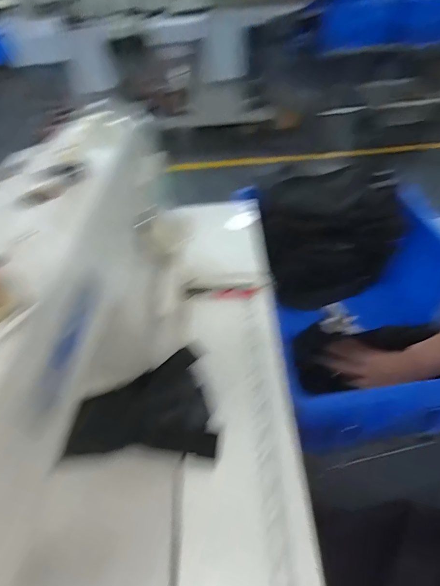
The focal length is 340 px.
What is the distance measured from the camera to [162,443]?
0.334 meters

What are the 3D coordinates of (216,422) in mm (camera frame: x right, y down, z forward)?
(-4, 132, 348)

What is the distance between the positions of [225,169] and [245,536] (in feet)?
7.522

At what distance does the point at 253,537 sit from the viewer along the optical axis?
28.5 cm

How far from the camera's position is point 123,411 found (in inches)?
14.27

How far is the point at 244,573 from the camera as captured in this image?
0.270 meters

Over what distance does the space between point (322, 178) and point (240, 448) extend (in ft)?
1.881

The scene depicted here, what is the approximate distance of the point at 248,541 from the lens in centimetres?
28.3

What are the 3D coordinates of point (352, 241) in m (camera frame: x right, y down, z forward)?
(0.262, -0.101, 0.671)

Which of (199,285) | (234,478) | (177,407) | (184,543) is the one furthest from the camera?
(199,285)

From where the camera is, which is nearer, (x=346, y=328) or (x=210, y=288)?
(x=210, y=288)

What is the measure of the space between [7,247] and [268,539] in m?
0.299

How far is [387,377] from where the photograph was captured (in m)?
0.529

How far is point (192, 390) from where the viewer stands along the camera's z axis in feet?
1.217

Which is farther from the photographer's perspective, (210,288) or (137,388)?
(210,288)

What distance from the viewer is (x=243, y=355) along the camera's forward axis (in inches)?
16.03

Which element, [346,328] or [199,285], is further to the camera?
[346,328]

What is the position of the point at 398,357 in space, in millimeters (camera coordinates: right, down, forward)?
(277, 100, 529)

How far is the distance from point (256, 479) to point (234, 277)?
0.879 feet

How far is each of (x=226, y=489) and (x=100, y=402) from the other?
0.161 metres

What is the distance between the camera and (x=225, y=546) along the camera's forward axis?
282mm

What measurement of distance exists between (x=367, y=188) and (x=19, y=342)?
0.661 meters

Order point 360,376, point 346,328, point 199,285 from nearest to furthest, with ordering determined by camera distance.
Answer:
point 199,285 → point 360,376 → point 346,328
